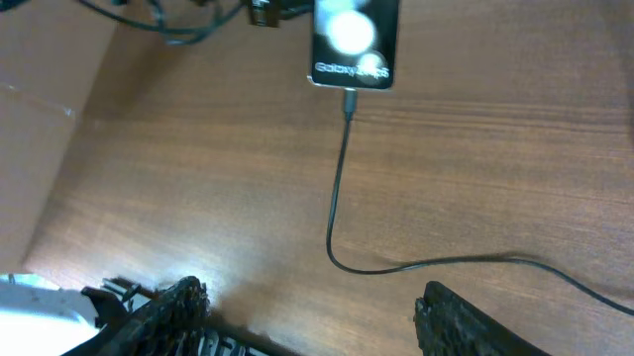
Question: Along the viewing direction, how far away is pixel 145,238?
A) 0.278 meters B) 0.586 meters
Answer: B

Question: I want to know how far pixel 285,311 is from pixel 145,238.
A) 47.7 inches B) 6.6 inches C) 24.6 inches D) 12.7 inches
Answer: D

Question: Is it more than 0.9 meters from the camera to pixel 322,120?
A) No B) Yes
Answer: A

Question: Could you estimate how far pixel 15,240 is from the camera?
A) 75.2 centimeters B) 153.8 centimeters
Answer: A

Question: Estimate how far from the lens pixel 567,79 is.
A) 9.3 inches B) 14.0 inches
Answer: B

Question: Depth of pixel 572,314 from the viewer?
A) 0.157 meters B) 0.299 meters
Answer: B

